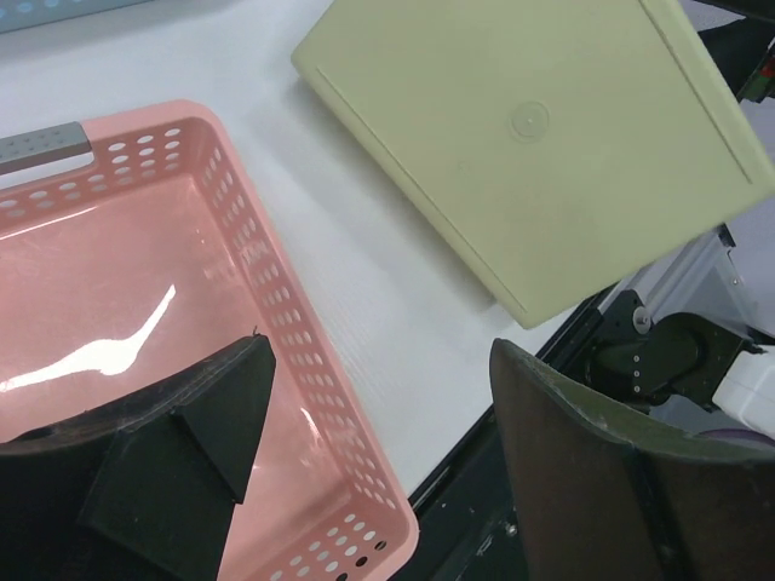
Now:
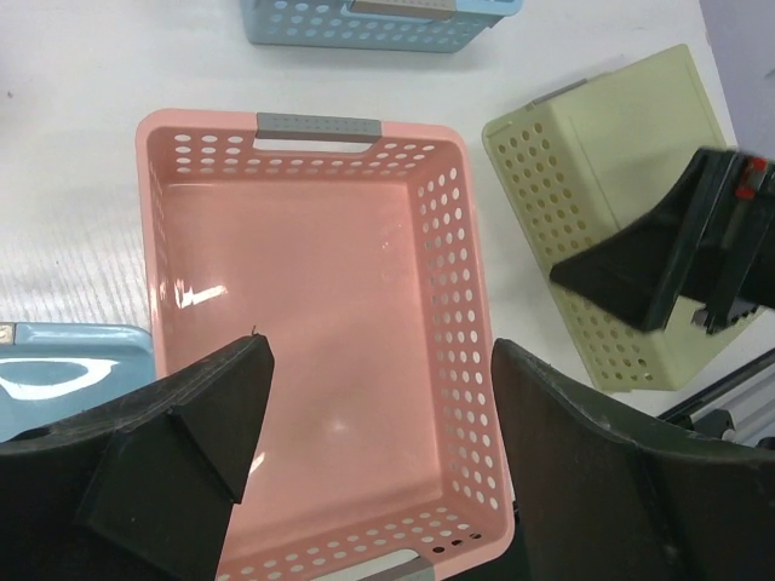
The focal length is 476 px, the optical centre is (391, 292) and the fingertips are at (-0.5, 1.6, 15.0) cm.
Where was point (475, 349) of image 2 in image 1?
[314, 350]
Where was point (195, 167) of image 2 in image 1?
out of view
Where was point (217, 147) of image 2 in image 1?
out of view
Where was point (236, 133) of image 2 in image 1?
out of view
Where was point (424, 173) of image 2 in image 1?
[197, 159]
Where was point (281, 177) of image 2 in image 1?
[9, 225]
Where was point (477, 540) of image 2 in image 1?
[382, 550]
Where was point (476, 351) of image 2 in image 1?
[316, 353]
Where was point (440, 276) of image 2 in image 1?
[257, 274]
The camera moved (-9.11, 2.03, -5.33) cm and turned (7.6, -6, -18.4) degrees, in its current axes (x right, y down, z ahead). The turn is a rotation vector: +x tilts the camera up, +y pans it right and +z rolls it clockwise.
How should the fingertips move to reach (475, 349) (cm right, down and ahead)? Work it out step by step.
Match in image 1: (314, 350)
Lens distortion: small
With the camera's turn undone = (314, 350) rotated by (-7.6, 6, 18.4) degrees = (338, 393)
Disparity in x = 338 - 475 = -137 px
Pixels from centre = 338 - 391 = -53 px
Depth = (focal length * move right - pixels from centre * move ahead) / disparity = (476 * (-9.11) - (-53) * (-5.33)) / (-137) = (-4336.36 - 282.49) / (-137) = -4618.85 / (-137) = 33.7 cm
Right of the camera = (x - centre x) * depth / focal length = (475 - 391) * 33.7 / 476 = 5.9 cm
Down from the camera = (y - centre y) * depth / focal length = (349 - 292) * 33.7 / 476 = 4.0 cm
Offset = (right, down, depth) - fingertips = (5.9, 4.0, 33.7) - (-0.5, 1.6, 15.0) = (6.4, 2.4, 18.7) cm
Between the fingers? no
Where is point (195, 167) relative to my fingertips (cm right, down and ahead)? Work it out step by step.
Match in image 1: out of view, so can't triangulate
Depth ~ 31.5 cm
Right of the camera = (x - centre x) * depth / focal length = (195 - 391) * 31.5 / 476 = -13.0 cm
Down from the camera = (y - centre y) * depth / focal length = (167 - 292) * 31.5 / 476 = -8.3 cm
Offset = (right, down, depth) - fingertips = (-13.0, -8.3, 31.5) - (-0.5, 1.6, 15.0) = (-12.5, -9.9, 16.5) cm
Between the fingers? no
